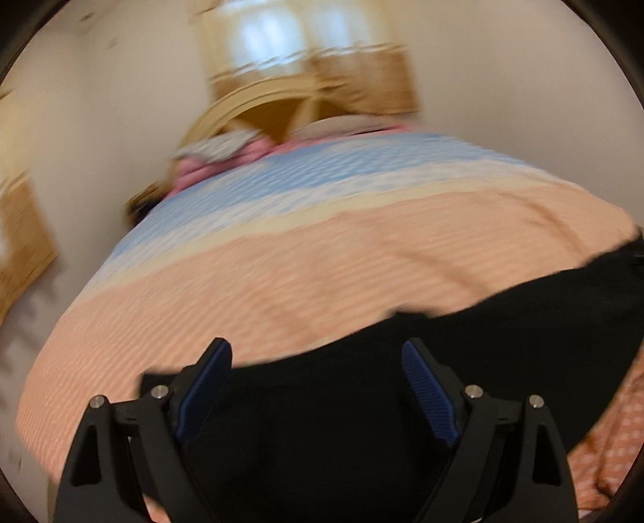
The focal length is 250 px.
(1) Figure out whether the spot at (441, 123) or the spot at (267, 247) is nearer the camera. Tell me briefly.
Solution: It looks like the spot at (267, 247) is nearer.
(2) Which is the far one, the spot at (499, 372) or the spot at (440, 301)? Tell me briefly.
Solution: It would be the spot at (440, 301).
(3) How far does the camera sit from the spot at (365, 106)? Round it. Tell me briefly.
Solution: Estimated at 1.45 m.
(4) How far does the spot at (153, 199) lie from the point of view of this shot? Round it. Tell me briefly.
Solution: Looks like 1.35 m.
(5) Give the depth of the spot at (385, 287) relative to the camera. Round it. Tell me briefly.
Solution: Estimated at 0.23 m.
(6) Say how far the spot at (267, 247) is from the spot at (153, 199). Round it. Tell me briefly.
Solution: Just about 1.49 m.
